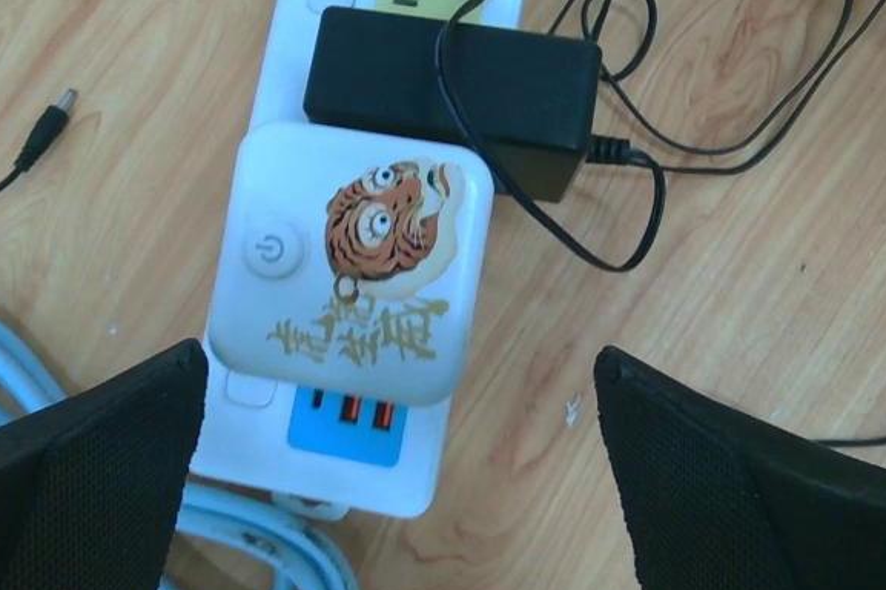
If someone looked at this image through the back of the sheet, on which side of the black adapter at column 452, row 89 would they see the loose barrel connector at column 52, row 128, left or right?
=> Right
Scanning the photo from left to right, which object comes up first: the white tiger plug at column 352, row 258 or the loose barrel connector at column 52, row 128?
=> The loose barrel connector
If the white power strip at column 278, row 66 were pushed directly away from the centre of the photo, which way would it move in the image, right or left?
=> Left
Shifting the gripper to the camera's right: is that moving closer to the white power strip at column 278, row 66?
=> No
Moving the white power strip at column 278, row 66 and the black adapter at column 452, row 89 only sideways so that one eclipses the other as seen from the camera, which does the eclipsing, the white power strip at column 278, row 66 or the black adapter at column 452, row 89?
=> The black adapter
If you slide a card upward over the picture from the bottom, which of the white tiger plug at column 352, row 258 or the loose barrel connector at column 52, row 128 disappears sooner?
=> The white tiger plug
